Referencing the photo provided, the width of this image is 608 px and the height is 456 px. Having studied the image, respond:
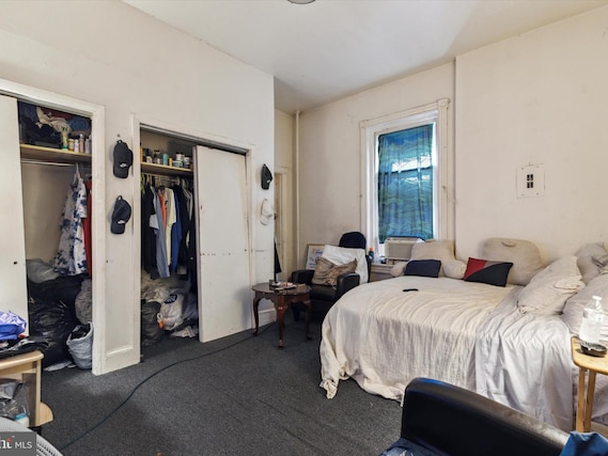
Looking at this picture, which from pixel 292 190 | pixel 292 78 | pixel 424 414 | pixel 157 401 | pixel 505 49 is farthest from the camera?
pixel 292 190

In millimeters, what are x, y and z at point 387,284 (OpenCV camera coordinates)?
(749, 510, 2791)

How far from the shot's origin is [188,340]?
3.23m

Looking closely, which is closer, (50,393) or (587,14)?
(50,393)

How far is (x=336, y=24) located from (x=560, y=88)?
2.15m

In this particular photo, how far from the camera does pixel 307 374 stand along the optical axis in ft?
8.01

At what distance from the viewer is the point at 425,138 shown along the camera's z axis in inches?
153

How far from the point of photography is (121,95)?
2612 millimetres

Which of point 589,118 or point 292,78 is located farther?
point 292,78

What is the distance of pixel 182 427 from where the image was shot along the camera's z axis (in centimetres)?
181

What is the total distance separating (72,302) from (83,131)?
1500 millimetres

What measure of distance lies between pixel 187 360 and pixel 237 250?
4.04 feet

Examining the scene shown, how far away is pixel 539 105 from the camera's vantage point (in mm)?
2981

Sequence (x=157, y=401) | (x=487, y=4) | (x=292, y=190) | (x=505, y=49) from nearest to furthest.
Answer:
1. (x=157, y=401)
2. (x=487, y=4)
3. (x=505, y=49)
4. (x=292, y=190)

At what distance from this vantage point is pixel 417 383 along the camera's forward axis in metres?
1.25

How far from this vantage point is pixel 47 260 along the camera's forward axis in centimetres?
283

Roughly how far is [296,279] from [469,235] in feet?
6.73

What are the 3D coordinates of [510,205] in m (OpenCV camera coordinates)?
(2.10, -0.23, 3.16)

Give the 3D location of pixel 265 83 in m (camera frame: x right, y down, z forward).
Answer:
(-0.47, -1.76, 3.80)

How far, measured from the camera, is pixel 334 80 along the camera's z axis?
3.96 meters

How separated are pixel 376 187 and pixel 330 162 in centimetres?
80

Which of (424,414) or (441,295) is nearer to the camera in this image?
(424,414)

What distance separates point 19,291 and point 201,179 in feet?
5.50
